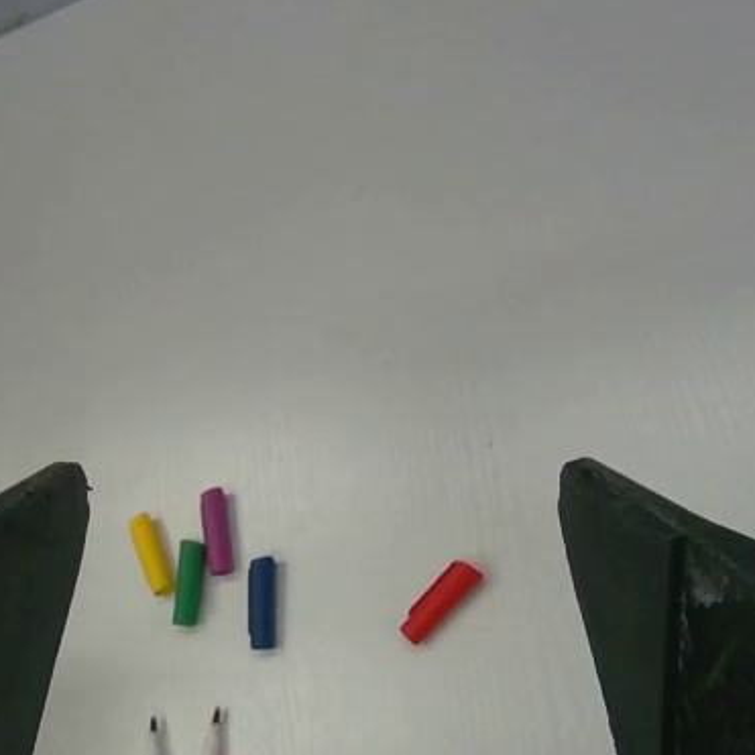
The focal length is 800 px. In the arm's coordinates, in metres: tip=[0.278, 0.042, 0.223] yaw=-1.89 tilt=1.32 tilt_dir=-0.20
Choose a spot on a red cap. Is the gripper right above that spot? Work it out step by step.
Red cap: at (460, 574)
Where the gripper would land: (530, 612)
Error right in the image: about -0.026 m
Error up in the image: about 0.016 m
Image right, in the arm's axes = (cos(yaw), sin(yaw)) = (cos(-1.89), sin(-1.89)) = (-0.314, -0.949)
Image up, in the arm's axes = (-sin(yaw), cos(yaw)) = (0.949, -0.314)
Move = error right * image right + error up * image up = -0.026 * (-0.314, -0.949) + 0.016 * (0.949, -0.314) = (0.023, 0.020) m
Goal = tip + move = (0.278, 0.042) + (0.023, 0.020) = (0.301, 0.062) m
Length of the move = sqrt(0.023^2 + 0.020^2) = 0.030 m
Lined up (within 0.02 m)? 0.030 >= 0.02, so no
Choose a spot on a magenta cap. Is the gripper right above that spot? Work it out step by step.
Magenta cap: at (216, 521)
Where the gripper would land: (530, 612)
Error right in the image: about -0.145 m
Error up in the image: about 0.050 m
Image right, in the arm's axes = (cos(yaw), sin(yaw)) = (cos(-1.89), sin(-1.89)) = (-0.314, -0.949)
Image up, in the arm's axes = (-sin(yaw), cos(yaw)) = (0.949, -0.314)
Move = error right * image right + error up * image up = -0.145 * (-0.314, -0.949) + 0.050 * (0.949, -0.314) = (0.093, 0.122) m
Goal = tip + move = (0.278, 0.042) + (0.093, 0.122) = (0.371, 0.164) m
Length of the move = sqrt(0.093^2 + 0.122^2) = 0.153 m
Lined up (within 0.02 m)? 0.153 >= 0.02, so no
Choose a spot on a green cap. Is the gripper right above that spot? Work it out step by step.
Green cap: at (188, 552)
Where the gripper would land: (530, 612)
Error right in the image: about -0.160 m
Error up in the image: about 0.036 m
Image right, in the arm's axes = (cos(yaw), sin(yaw)) = (cos(-1.89), sin(-1.89)) = (-0.314, -0.949)
Image up, in the arm's axes = (-sin(yaw), cos(yaw)) = (0.949, -0.314)
Move = error right * image right + error up * image up = -0.160 * (-0.314, -0.949) + 0.036 * (0.949, -0.314) = (0.084, 0.141) m
Goal = tip + move = (0.278, 0.042) + (0.084, 0.141) = (0.362, 0.183) m
Length of the move = sqrt(0.084^2 + 0.141^2) = 0.164 m
Lined up (within 0.02 m)? 0.164 >= 0.02, so no
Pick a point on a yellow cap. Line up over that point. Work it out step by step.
Yellow cap: at (147, 544)
Where the gripper would land: (530, 612)
Error right in the image: about -0.185 m
Error up in the image: about 0.042 m
Image right, in the arm's axes = (cos(yaw), sin(yaw)) = (cos(-1.89), sin(-1.89)) = (-0.314, -0.949)
Image up, in the arm's axes = (-sin(yaw), cos(yaw)) = (0.949, -0.314)
Move = error right * image right + error up * image up = -0.185 * (-0.314, -0.949) + 0.042 * (0.949, -0.314) = (0.098, 0.162) m
Goal = tip + move = (0.278, 0.042) + (0.098, 0.162) = (0.376, 0.204) m
Length of the move = sqrt(0.098^2 + 0.162^2) = 0.189 m
Lined up to begin with (within 0.02 m)? 0.189 >= 0.02, so no
